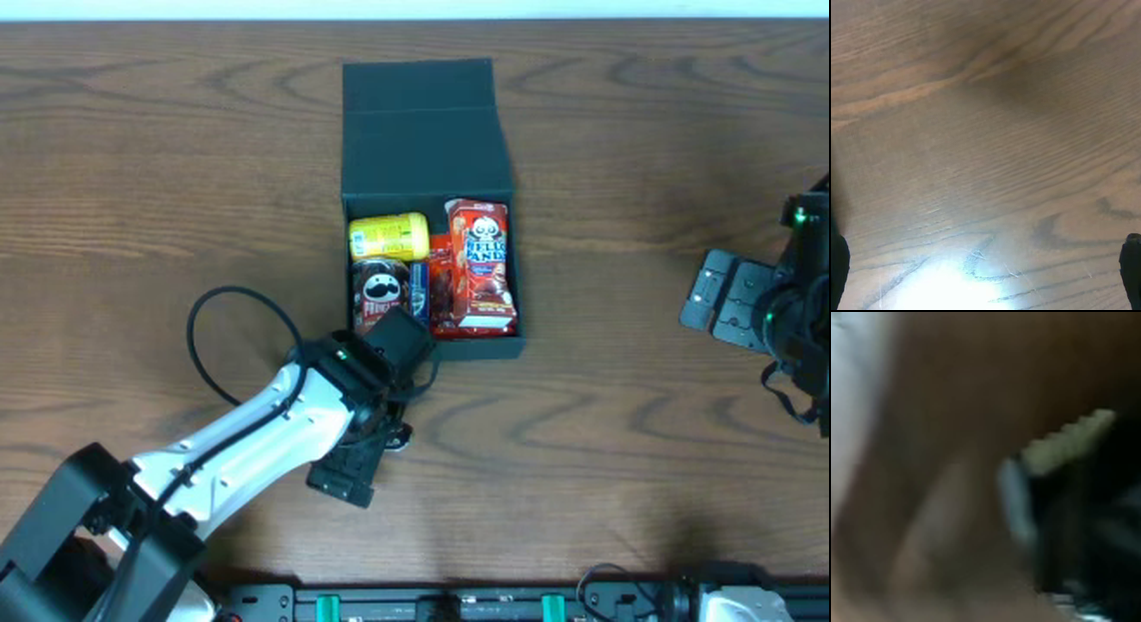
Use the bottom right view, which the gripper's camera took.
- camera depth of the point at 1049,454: 7.4 cm
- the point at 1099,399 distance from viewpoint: 8.8 cm
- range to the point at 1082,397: 8.8 cm
